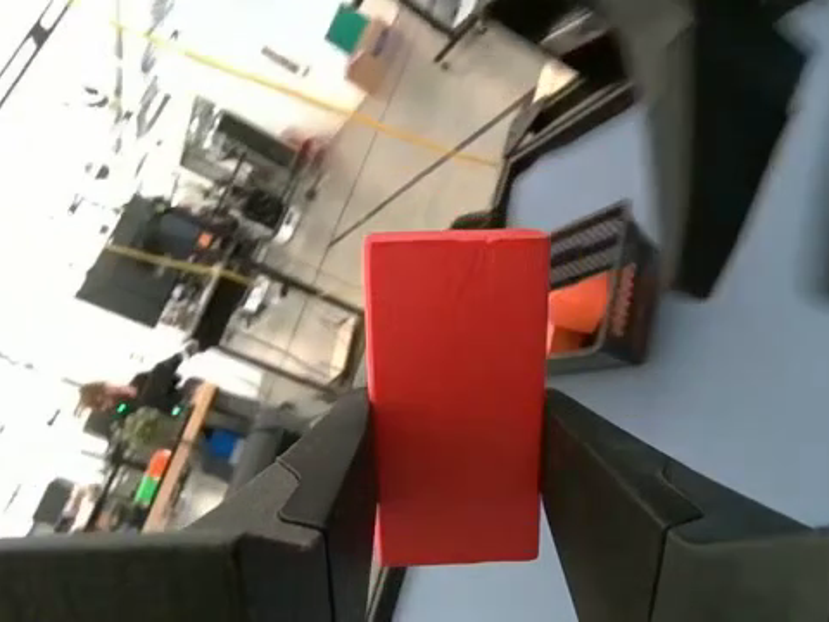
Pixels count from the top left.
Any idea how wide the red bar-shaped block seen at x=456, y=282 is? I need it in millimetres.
31 millimetres.
